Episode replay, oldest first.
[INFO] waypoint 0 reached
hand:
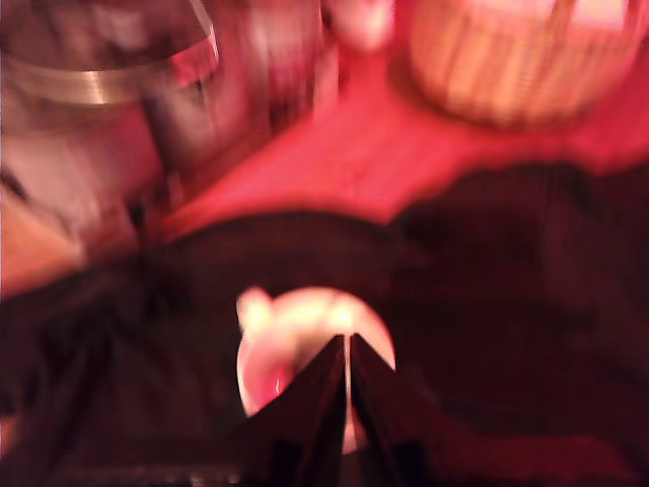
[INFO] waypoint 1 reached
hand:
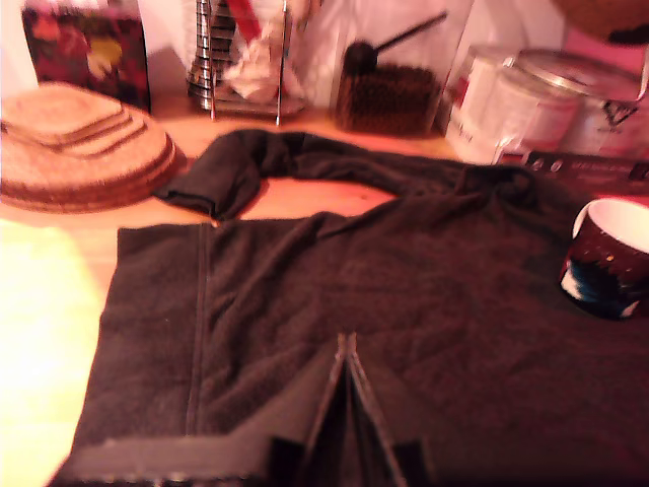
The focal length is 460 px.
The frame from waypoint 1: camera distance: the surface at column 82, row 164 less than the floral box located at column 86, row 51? yep
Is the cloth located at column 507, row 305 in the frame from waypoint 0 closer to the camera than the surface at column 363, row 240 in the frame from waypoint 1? yep
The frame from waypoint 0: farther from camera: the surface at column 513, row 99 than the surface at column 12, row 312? yep
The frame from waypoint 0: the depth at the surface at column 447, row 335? roughly 0.314 meters
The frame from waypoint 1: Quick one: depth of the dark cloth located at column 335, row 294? roughly 0.367 meters
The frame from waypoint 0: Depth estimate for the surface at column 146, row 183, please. roughly 0.345 meters
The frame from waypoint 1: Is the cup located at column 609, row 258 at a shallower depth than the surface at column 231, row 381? nope
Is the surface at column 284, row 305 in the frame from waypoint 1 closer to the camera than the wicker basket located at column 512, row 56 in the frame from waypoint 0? yep
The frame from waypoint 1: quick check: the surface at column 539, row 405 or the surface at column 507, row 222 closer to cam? the surface at column 539, row 405
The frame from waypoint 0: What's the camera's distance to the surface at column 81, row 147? roughly 0.288 meters
